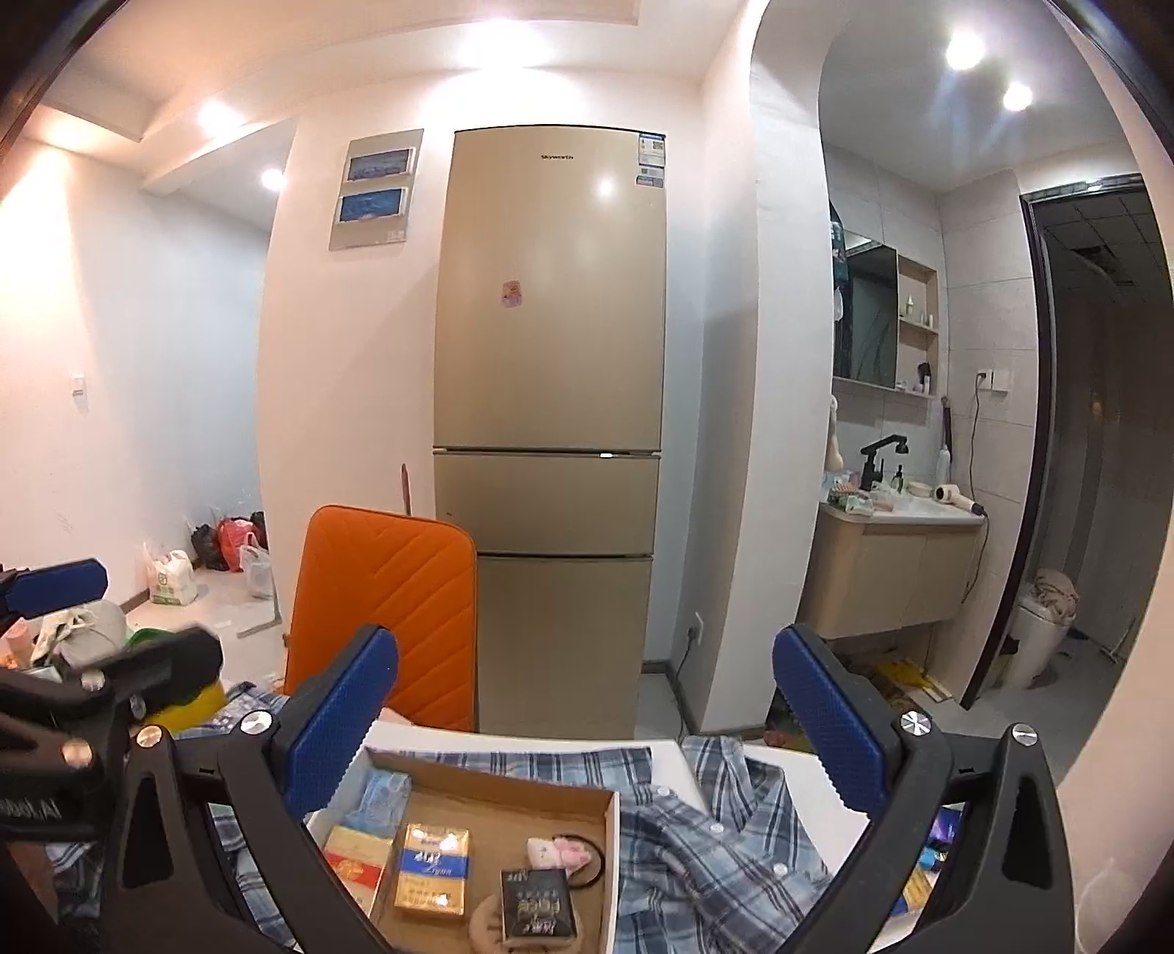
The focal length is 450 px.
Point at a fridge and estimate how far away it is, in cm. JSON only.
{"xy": [552, 243], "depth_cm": 88.4}
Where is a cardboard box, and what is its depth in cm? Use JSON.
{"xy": [503, 813], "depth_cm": 32.5}
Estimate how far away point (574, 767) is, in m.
0.401
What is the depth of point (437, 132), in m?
1.192
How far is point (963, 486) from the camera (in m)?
1.402
